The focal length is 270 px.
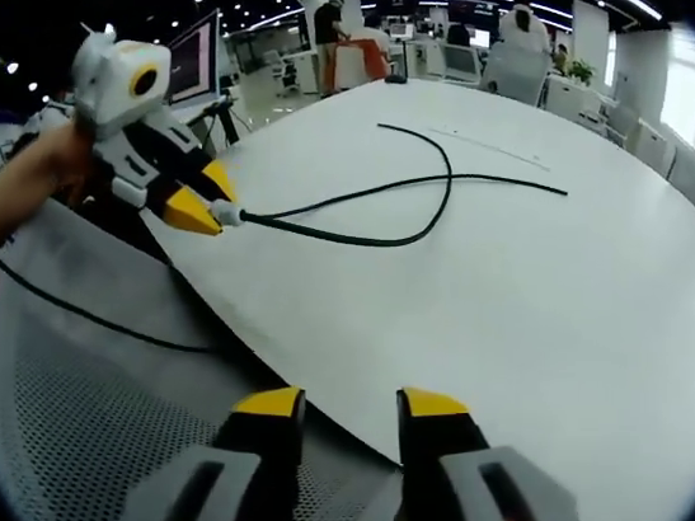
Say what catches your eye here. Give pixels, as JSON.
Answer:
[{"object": "grey mesh chair", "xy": [102, 411]}]

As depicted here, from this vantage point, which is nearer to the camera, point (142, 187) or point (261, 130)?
point (142, 187)

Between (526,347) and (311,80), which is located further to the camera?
(311,80)

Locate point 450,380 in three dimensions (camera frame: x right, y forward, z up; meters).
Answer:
(0.091, 0.207, -0.105)

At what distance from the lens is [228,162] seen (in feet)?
1.89

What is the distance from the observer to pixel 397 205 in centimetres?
37.3

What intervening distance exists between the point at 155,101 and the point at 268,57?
5411mm

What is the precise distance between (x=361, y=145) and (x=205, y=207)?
419 mm

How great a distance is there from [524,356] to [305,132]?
0.64 meters

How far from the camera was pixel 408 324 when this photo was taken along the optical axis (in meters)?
0.25

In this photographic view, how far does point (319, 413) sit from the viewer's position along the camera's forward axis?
0.678ft

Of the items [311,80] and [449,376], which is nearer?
[449,376]

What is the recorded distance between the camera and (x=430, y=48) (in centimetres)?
370.3

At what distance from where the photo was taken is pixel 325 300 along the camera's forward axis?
0.924 ft

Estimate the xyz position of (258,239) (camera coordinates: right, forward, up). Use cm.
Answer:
(-12.5, 36.2, 3.0)

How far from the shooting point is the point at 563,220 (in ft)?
1.05

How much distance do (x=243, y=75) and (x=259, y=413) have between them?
6040 millimetres

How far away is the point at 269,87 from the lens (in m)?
4.24
